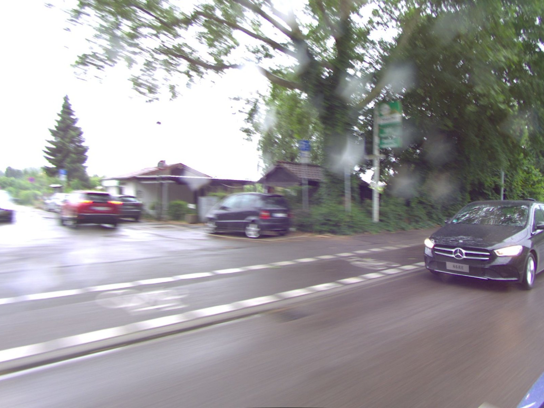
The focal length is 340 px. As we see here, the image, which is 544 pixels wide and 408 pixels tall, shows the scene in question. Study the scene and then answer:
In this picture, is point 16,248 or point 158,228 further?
point 158,228

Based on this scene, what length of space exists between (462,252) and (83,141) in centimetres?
3612

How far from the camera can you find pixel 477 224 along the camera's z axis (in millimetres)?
6292

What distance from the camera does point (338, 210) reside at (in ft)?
40.4

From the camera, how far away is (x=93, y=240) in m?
9.40

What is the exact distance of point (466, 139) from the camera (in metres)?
17.7

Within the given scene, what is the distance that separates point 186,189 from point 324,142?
1790cm

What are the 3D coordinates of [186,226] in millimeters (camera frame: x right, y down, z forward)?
(-3673, 926, 14765)

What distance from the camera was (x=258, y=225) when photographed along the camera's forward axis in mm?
11625

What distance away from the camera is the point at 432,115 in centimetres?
1844

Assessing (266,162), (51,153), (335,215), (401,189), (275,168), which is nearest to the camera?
(335,215)

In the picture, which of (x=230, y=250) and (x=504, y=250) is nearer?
(x=504, y=250)

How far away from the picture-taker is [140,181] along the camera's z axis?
26.2 meters

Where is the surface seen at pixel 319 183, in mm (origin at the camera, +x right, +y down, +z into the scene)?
(2326, -952, 16356)

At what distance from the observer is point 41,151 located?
33.2 meters

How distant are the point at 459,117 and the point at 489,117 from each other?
1384 mm

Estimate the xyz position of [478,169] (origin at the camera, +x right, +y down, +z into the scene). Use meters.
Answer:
(13.18, -2.12, 20.92)

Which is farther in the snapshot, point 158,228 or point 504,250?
point 158,228

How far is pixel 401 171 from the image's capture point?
52.8 ft

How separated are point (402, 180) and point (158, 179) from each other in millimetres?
15261

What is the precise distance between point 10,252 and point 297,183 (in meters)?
11.5

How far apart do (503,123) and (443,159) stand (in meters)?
3.13

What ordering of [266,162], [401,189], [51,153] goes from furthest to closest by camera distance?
[51,153] > [266,162] > [401,189]
